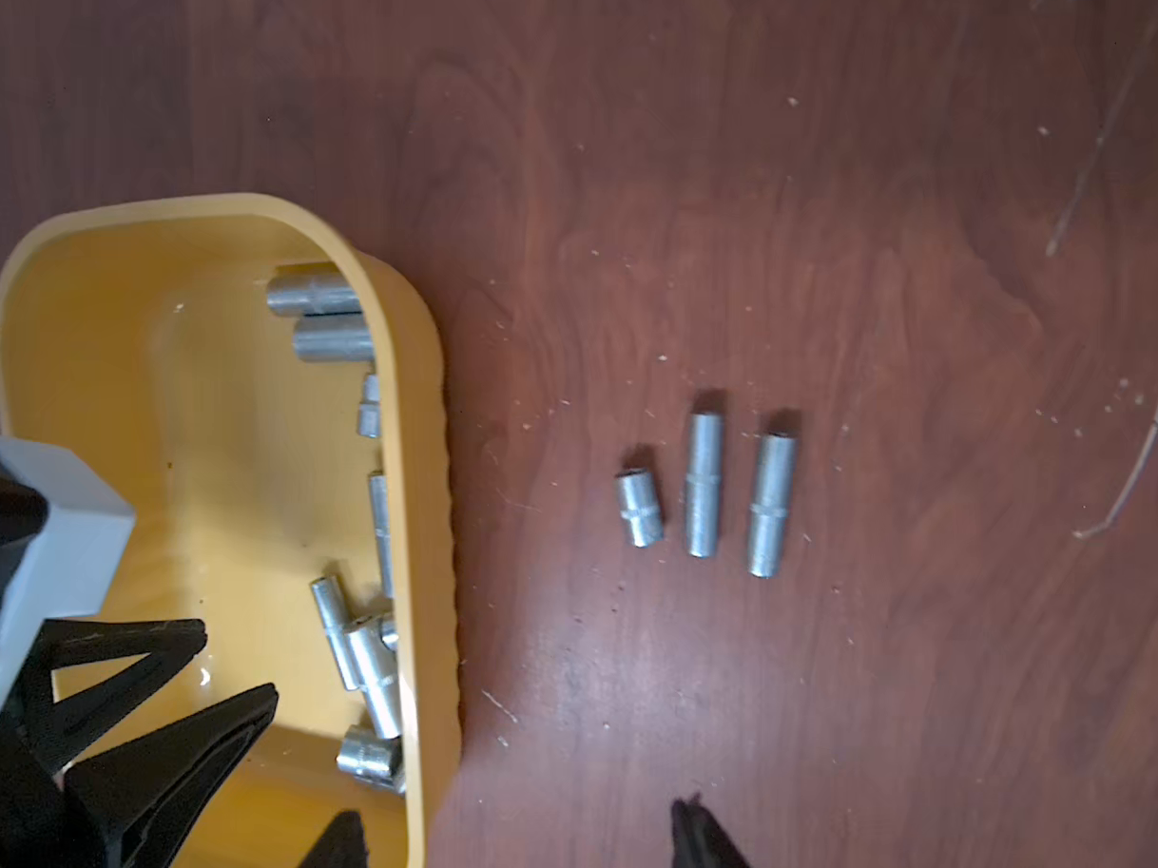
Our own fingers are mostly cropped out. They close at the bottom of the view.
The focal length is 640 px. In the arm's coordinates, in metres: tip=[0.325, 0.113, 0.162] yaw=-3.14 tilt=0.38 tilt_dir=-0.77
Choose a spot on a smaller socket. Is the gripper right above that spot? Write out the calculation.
Smaller socket: at (636, 489)
Spot straight below the gripper: (648, 551)
Offset right in the image ≈ -0.004 m
Offset up in the image ≈ 0.024 m
Image right, in the arm's axes = (cos(yaw), sin(yaw)) = (cos(-3.14), sin(-3.14)) = (-1.000, -0.002)
Image up, in the arm's axes = (-sin(yaw), cos(yaw)) = (0.002, -1.000)
Move = offset right × image right + offset up × image up = -0.004 × (-1.000, -0.002) + 0.024 × (0.002, -1.000) = (0.004, -0.024) m
New position = tip + move = (0.325, 0.113) + (0.004, -0.024) = (0.329, 0.089) m
Length of the move = √(0.004² + (-0.024)²) = 0.024 m
Lined up (within 0.02 m)? 0.024 ≥ 0.02, so no
